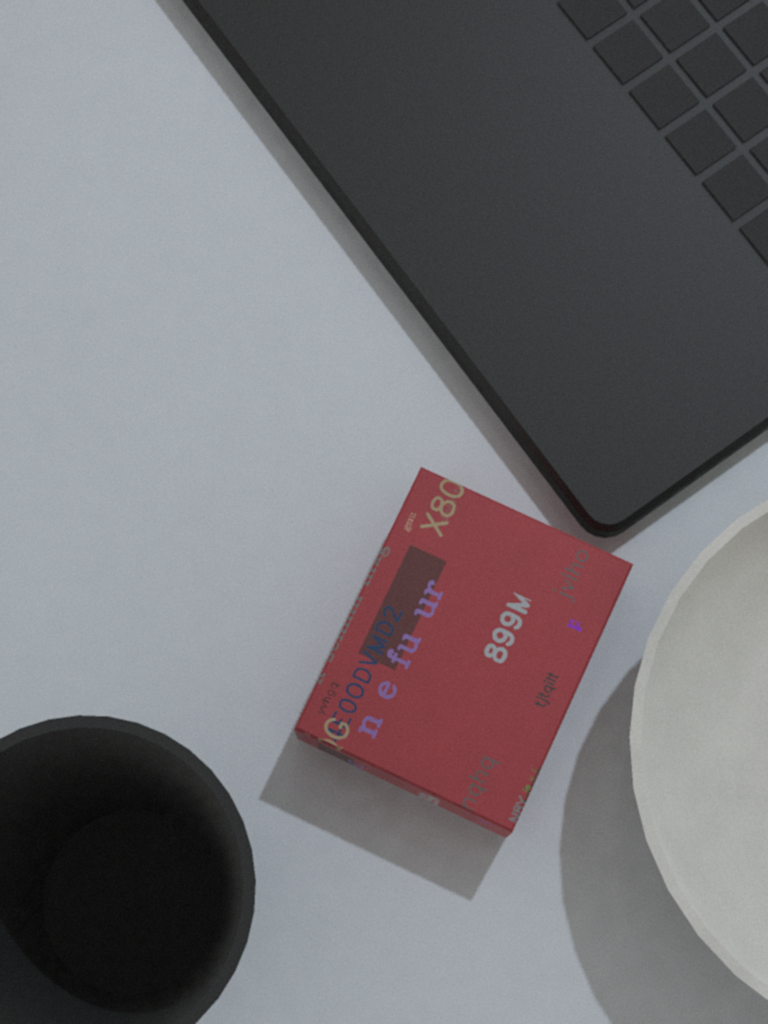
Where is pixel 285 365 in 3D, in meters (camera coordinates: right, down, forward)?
(-0.031, -0.046, 0.591)

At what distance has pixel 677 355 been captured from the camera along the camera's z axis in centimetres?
58.0

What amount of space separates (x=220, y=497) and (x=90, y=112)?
13.6 centimetres

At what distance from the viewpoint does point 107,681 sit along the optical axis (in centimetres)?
56.8

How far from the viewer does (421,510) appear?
553mm

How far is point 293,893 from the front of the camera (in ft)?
1.817

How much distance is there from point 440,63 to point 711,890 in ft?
0.887

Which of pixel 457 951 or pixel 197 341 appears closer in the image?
pixel 457 951

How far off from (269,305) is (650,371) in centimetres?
12.1

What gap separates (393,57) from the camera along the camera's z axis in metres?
0.602

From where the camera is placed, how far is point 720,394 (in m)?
0.577

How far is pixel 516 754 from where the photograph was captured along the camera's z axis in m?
0.537

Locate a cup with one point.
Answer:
[116,876]

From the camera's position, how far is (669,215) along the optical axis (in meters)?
0.591

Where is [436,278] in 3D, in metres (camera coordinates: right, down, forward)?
(0.016, -0.073, 0.585)

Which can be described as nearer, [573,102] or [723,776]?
[723,776]

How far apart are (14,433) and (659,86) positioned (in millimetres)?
231

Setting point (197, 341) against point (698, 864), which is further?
point (197, 341)
